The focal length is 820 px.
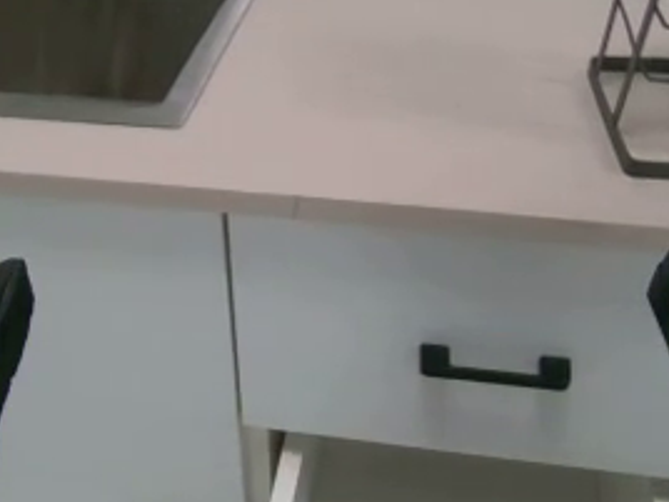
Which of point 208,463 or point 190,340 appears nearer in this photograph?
point 190,340

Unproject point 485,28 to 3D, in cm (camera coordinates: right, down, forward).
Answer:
(12.3, -18.1, 70.6)

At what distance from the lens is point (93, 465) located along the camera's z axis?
701 mm

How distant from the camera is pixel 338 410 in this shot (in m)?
0.619

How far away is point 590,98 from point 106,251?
35.4cm

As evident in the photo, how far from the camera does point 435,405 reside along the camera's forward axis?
23.75 inches

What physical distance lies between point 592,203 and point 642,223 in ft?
0.101

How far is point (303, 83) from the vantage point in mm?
615

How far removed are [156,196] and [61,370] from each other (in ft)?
0.688

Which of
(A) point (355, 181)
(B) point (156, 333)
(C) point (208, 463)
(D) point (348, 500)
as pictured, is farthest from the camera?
(D) point (348, 500)

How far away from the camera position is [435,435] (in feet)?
2.038

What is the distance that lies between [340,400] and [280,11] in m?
0.345

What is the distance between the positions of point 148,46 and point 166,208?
0.471 m

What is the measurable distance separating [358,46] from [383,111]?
116 mm

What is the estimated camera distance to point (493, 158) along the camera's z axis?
531 millimetres

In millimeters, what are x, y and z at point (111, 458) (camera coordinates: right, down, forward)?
(-194, 180, 690)

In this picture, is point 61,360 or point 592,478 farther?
point 592,478

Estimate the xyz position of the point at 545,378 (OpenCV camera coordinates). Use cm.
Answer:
(14.1, 8.6, 55.4)

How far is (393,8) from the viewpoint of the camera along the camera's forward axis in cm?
74.3

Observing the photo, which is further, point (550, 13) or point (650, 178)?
point (550, 13)

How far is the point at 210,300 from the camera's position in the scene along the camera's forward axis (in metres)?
0.567

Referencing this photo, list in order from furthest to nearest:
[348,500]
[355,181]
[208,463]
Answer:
[348,500]
[208,463]
[355,181]

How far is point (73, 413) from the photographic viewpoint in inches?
26.04
